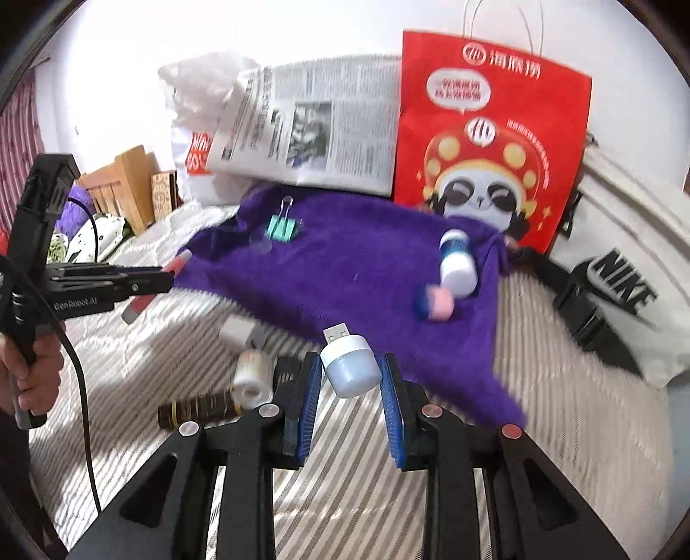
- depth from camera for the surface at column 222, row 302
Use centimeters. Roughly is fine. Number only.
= 26
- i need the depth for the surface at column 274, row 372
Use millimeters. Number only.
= 188
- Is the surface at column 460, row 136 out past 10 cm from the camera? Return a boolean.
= True
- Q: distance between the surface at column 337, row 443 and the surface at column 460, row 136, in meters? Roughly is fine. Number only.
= 0.33
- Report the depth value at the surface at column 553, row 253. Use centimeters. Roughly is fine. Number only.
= 27
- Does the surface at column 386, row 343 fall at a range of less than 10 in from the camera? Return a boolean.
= True
